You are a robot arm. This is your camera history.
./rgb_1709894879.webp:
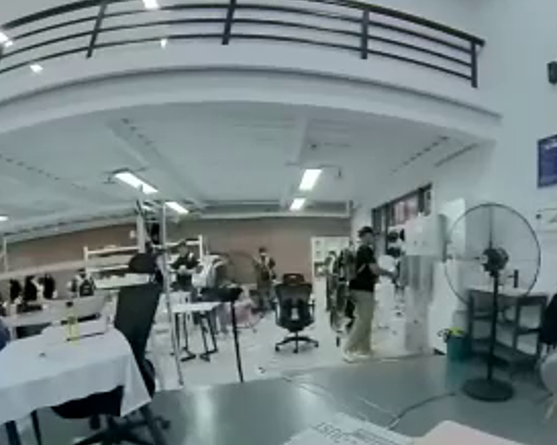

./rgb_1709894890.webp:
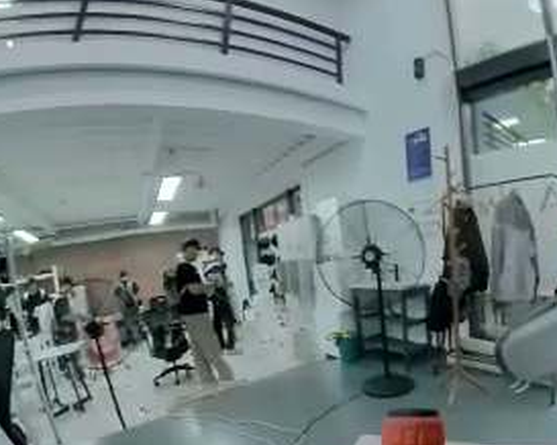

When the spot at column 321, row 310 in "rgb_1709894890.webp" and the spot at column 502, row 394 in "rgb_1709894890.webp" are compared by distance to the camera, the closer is the spot at column 502, row 394 in "rgb_1709894890.webp".
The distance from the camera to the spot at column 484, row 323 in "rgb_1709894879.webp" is 2.38 m.
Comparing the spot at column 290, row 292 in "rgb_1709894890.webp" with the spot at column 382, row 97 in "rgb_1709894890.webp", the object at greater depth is the spot at column 290, row 292 in "rgb_1709894890.webp".
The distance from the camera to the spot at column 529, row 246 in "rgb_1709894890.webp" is 1.66 m.
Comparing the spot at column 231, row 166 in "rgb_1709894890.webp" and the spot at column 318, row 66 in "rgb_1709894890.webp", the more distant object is the spot at column 231, row 166 in "rgb_1709894890.webp".
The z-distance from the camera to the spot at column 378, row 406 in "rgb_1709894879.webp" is 1.78 m.
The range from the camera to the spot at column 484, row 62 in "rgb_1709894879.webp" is 3.04 m.
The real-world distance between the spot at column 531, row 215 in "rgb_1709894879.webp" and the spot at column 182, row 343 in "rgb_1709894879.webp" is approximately 4.86 m.
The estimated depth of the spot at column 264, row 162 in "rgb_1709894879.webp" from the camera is 4.88 m.
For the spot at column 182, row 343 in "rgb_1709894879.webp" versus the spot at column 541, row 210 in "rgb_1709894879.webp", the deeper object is the spot at column 182, row 343 in "rgb_1709894879.webp".
